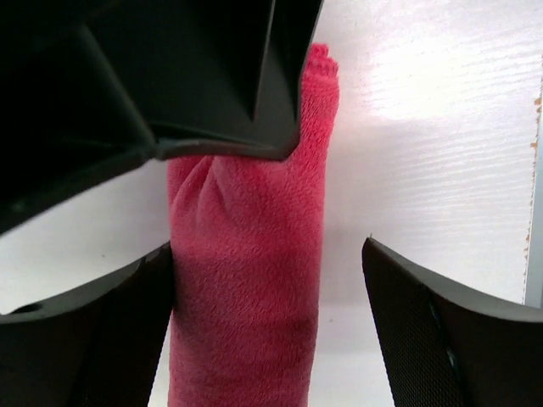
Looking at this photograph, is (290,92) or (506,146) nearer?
(290,92)

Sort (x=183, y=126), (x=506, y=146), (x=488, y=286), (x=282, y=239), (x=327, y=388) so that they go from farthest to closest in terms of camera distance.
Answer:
(x=327, y=388) → (x=488, y=286) → (x=506, y=146) → (x=282, y=239) → (x=183, y=126)

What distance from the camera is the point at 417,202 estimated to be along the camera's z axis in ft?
0.53

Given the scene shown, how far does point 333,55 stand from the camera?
0.14 m

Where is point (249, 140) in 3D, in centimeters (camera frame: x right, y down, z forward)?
(-0.6, -1.6, 8.8)

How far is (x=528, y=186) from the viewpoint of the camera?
15.3 centimetres

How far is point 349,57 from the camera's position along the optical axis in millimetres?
144

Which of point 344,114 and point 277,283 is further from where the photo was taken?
point 344,114

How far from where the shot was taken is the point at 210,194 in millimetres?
122

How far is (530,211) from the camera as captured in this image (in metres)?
0.16

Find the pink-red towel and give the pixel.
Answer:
[245,280]

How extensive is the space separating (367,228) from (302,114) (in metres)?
0.08

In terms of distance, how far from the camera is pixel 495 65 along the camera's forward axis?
5.43 inches

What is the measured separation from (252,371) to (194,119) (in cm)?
10.2

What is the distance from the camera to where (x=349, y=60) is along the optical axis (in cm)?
14.5

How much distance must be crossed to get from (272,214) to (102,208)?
12.0cm

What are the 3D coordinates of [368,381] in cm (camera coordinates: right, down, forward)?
(5.8, 11.2, 20.6)

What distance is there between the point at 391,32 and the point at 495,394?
0.13m
